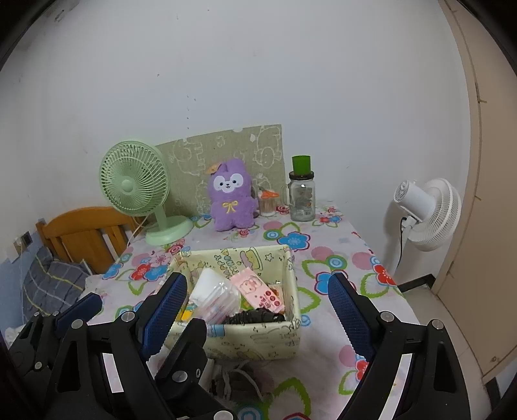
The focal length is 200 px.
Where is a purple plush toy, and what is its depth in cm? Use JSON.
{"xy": [234, 206], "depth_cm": 56.2}
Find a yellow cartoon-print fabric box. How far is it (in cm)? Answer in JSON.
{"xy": [268, 340], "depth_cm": 19.7}
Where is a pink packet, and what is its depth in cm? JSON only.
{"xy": [254, 289], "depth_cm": 29.5}
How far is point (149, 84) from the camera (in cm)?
48.9
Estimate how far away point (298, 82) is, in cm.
51.6
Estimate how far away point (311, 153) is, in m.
0.627
